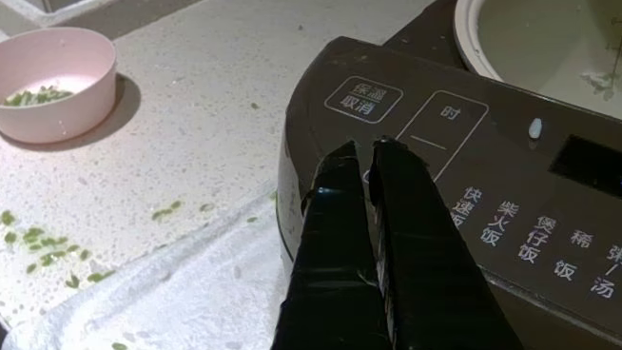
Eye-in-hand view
Q: How far away from the viewer does the spot at (577, 155) sit, in mm?
A: roughly 176 mm
Q: Give the depth of the spot at (548, 269) relative to the camera. Give it in mm.
A: roughly 152 mm
Q: Of the spot at (360, 23) and the spot at (593, 219), which has the smaller depth?
A: the spot at (593, 219)
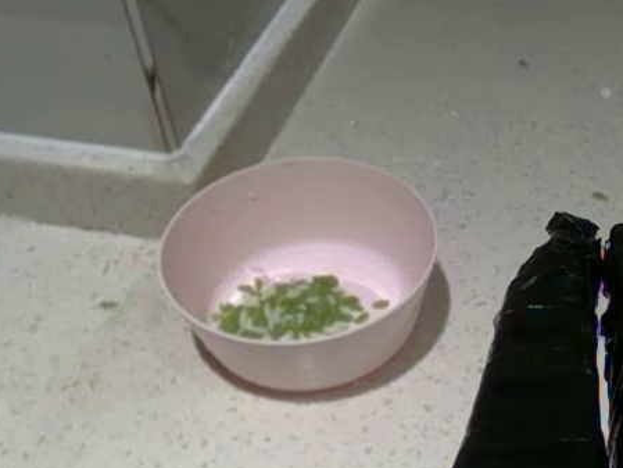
Q: How far away from the viewer does the spot at (279, 325) sit, in mm?
A: roughly 424 mm
Q: Give the depth of the spot at (29, 75) relative to the camera. Give it in mm.
A: roughly 467 mm
Q: Of the spot at (255, 414) and the spot at (124, 138), which has the smaller depth?
A: the spot at (255, 414)
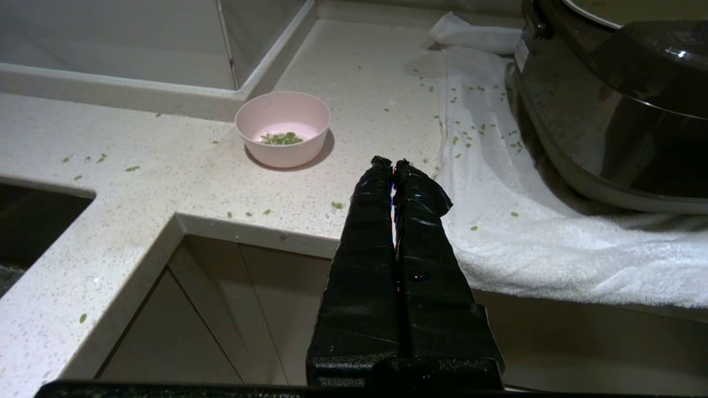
Q: How far away from the viewer does the spot at (665, 62) sit, in mm?
A: roughly 302 mm
Q: Give the depth of the spot at (47, 352) relative to the camera. Give it in mm.
A: roughly 298 mm
Q: Of the spot at (157, 255) and the spot at (531, 142), which has the smaller depth?
A: the spot at (157, 255)
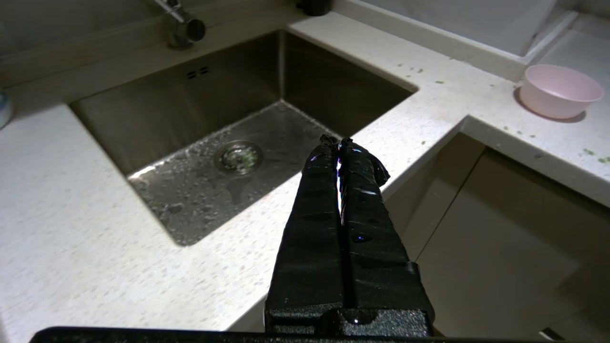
Q: How far away from the viewer does the spot at (343, 75) sit, in mm?
A: roughly 721 mm
Q: Give the depth of the spot at (521, 114) relative to the camera. Give it in mm.
A: roughly 553 mm
Q: Of the spot at (498, 122) and the spot at (290, 166), which has the smaller depth?
A: the spot at (498, 122)
